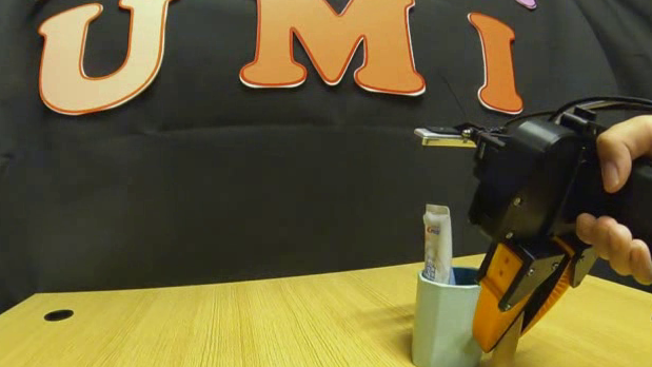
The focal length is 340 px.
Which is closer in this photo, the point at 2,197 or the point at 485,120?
the point at 2,197

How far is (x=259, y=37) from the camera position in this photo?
1.910 ft

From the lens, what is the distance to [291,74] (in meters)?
0.605

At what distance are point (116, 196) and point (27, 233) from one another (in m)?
0.216

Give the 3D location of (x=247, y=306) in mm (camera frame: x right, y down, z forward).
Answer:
(-119, 211, 472)

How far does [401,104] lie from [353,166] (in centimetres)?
18.6

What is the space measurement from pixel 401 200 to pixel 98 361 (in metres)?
0.615

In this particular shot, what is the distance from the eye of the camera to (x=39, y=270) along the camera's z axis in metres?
0.463

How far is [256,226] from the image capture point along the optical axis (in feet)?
1.987

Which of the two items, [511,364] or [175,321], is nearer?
[511,364]

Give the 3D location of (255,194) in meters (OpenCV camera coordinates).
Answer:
(-0.127, 0.021, 0.603)

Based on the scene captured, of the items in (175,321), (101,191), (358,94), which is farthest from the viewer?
(358,94)

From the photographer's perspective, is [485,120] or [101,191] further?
[485,120]

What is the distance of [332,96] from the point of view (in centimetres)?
63.2

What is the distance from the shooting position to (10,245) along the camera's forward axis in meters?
0.437

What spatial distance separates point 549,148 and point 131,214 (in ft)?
1.994

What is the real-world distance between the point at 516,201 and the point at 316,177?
461 millimetres

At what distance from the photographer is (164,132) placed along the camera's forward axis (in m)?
0.546

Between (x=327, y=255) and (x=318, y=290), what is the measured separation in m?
0.106

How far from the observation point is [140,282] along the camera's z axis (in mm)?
537

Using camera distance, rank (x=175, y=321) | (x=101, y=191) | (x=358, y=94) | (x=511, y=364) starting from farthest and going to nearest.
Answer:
1. (x=358, y=94)
2. (x=101, y=191)
3. (x=175, y=321)
4. (x=511, y=364)

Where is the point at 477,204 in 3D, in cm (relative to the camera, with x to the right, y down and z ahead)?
(10.6, 1.1, 22.0)

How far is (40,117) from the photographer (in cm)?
46.8
